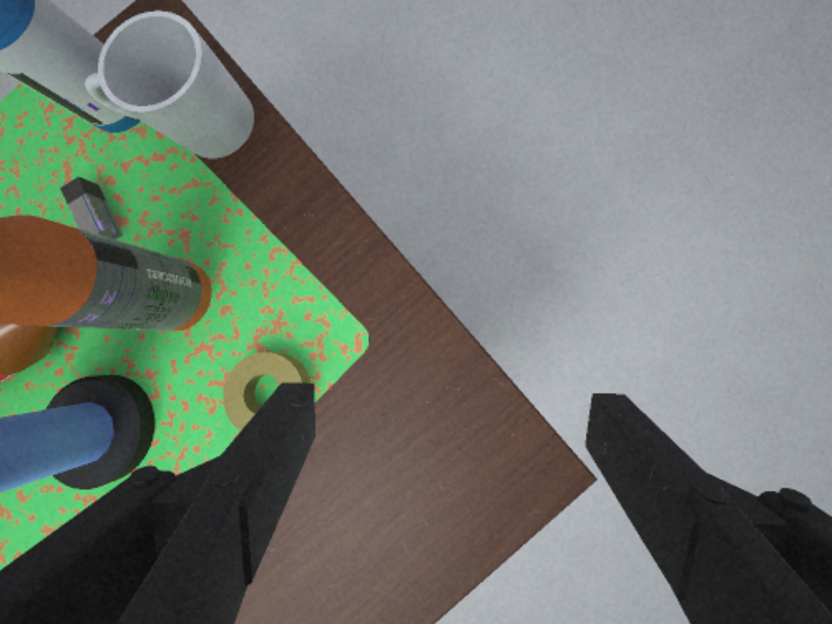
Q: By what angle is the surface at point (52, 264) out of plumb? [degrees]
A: 25
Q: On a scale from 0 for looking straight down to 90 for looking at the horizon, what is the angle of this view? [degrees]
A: 7
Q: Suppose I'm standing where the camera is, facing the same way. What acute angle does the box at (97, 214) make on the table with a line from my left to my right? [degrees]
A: 59
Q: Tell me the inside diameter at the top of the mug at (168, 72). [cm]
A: 7.2
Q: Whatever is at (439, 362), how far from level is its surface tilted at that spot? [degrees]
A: 0
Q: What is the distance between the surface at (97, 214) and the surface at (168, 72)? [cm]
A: 13.9
